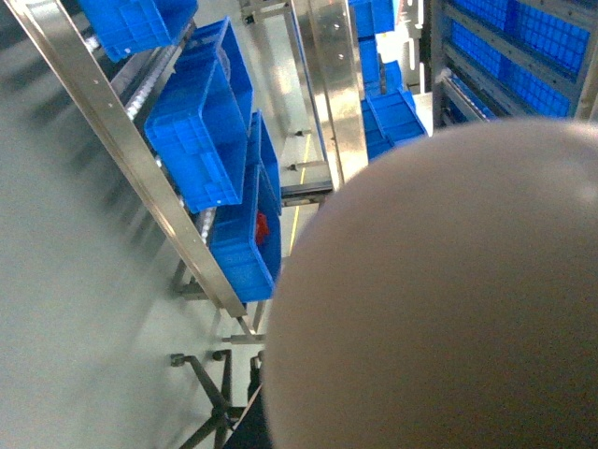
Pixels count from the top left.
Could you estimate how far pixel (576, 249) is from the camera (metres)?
0.064
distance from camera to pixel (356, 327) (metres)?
0.073
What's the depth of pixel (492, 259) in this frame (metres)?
0.067
